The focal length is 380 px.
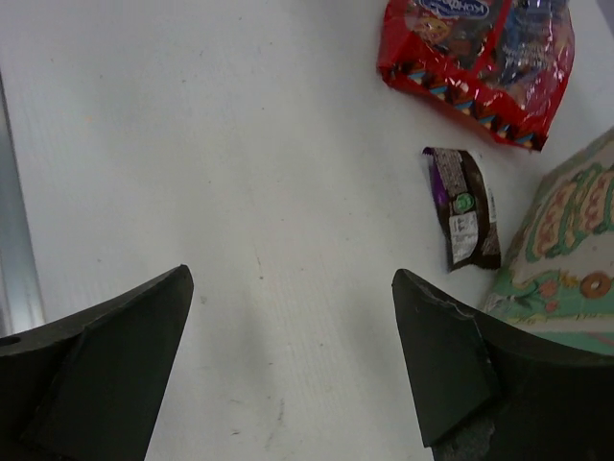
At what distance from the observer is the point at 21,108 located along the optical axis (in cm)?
28.7

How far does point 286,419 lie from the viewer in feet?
0.93

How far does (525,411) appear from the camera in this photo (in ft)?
0.20

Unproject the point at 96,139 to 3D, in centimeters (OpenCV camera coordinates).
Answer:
(-16.7, -7.6, 29.6)

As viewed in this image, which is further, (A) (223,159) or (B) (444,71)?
(B) (444,71)

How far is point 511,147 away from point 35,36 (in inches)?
18.14

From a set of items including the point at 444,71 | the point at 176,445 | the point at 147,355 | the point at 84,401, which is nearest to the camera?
the point at 84,401

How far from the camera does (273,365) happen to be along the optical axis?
0.953 feet

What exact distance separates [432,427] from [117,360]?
0.284 ft

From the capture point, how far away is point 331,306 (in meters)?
0.31

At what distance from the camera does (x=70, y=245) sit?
27.3 centimetres

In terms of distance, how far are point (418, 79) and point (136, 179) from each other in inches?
10.84

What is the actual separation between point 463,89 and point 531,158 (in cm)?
12.6

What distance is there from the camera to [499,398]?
6.9 cm

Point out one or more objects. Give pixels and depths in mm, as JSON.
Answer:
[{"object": "red candy bag", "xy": [480, 58], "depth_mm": 358}]

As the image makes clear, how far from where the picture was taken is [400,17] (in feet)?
1.22

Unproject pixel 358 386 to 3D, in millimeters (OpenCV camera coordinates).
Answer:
(41, 122, 304)
